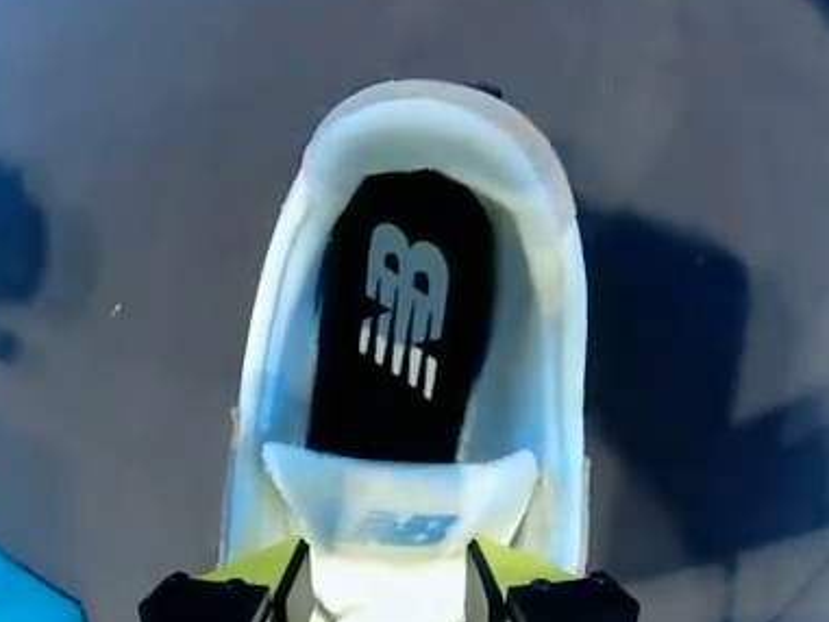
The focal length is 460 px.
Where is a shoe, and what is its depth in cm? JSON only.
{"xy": [410, 409], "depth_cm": 16.1}
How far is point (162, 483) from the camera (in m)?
0.23
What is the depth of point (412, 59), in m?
0.17
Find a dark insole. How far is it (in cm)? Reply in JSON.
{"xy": [410, 255], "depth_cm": 14.9}
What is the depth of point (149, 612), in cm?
6.8
